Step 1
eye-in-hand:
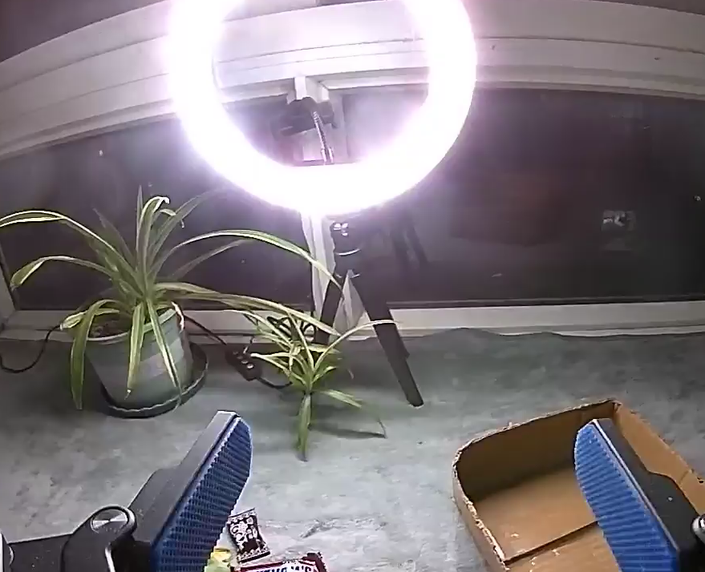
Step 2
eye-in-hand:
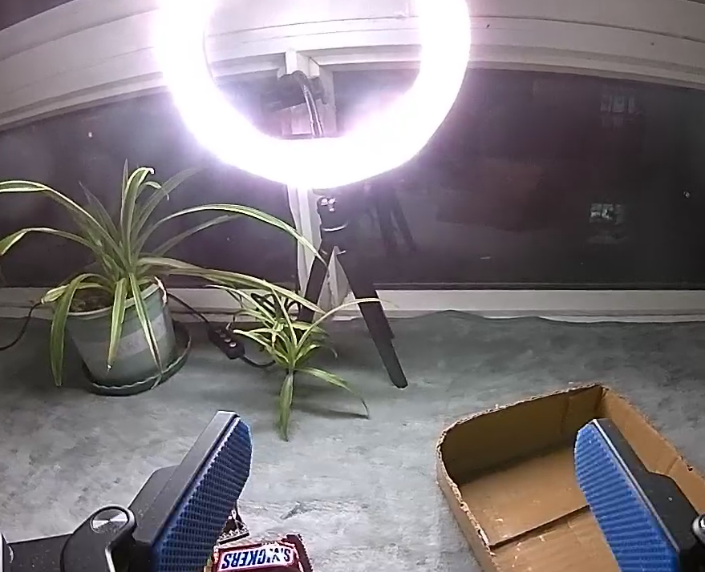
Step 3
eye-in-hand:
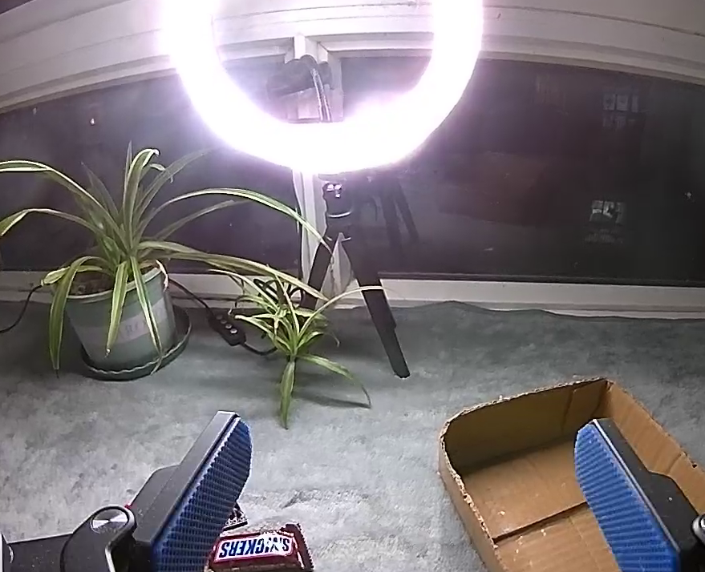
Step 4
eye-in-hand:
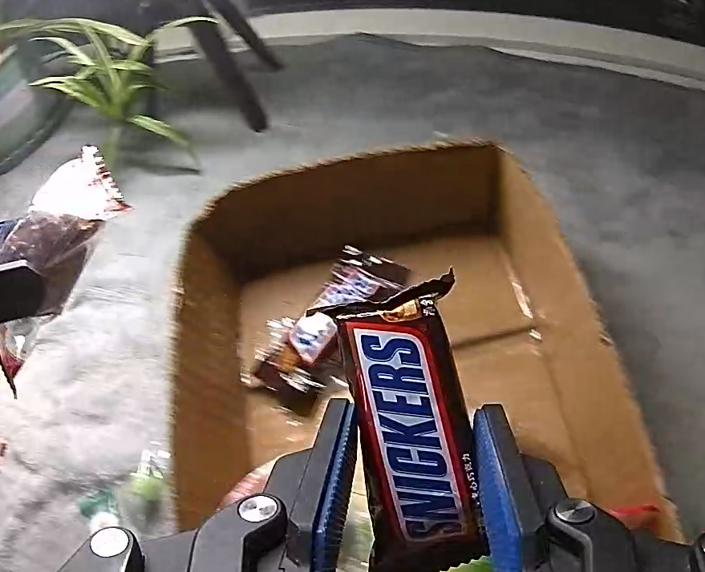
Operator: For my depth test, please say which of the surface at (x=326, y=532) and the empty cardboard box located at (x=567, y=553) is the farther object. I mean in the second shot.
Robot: The surface at (x=326, y=532), I'd say.
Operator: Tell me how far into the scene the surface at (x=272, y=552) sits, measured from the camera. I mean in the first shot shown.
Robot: Estimated at 36.5 cm.
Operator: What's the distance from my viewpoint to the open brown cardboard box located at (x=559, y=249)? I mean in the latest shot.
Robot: It's roughly 20.0 cm from the lens.
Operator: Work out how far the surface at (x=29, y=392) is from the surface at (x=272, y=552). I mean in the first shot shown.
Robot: I get 48.1 cm.
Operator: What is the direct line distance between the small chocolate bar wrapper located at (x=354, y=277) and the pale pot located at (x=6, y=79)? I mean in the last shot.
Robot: Around 42.6 cm, point to point.
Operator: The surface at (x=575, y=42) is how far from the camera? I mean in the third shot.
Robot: I'd say 42.7 cm.
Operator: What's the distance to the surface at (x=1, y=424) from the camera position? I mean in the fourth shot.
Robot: Maybe 26.5 cm.
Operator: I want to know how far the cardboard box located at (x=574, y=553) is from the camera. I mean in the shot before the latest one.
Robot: Roughly 30.2 cm from the viewpoint.
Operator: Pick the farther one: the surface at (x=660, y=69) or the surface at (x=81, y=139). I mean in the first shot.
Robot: That's the surface at (x=81, y=139).
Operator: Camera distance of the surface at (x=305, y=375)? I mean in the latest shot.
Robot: 23.2 cm from the camera.
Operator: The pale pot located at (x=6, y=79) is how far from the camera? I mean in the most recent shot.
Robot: The pale pot located at (x=6, y=79) sits about 37.5 cm away.
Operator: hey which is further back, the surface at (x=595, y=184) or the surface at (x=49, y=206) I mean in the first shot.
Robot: It would be the surface at (x=49, y=206).
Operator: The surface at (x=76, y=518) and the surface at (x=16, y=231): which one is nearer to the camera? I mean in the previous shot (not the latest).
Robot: The surface at (x=76, y=518) is the nearer one.
